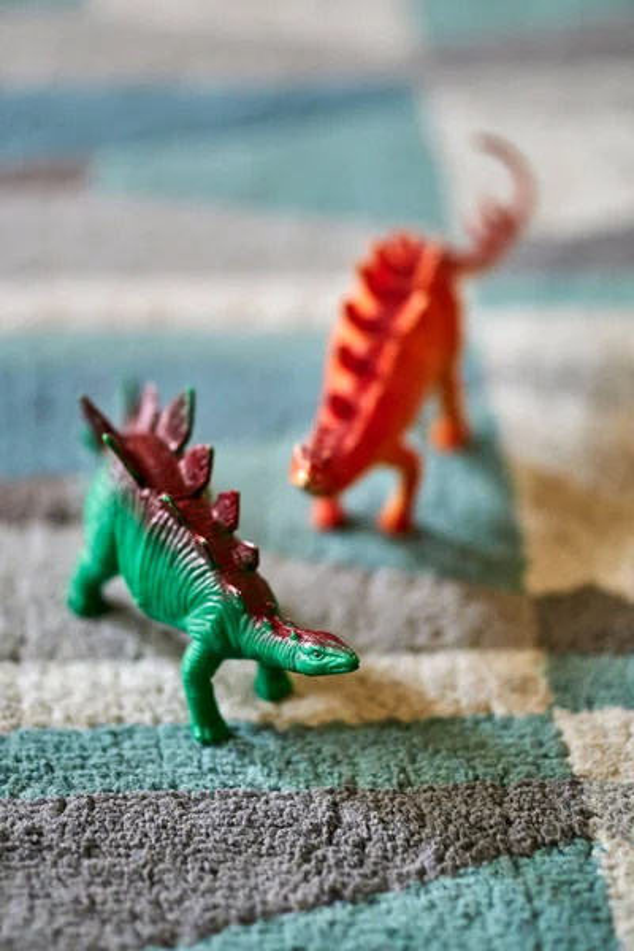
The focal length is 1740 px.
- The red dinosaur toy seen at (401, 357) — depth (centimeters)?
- 41.7 cm
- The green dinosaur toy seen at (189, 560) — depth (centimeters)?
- 36.6 cm
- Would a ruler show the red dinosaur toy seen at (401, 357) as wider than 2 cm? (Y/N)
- Y
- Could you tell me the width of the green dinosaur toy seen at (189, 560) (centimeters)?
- 3.9 cm
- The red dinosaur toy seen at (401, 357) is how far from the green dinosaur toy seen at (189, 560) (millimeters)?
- 83 mm
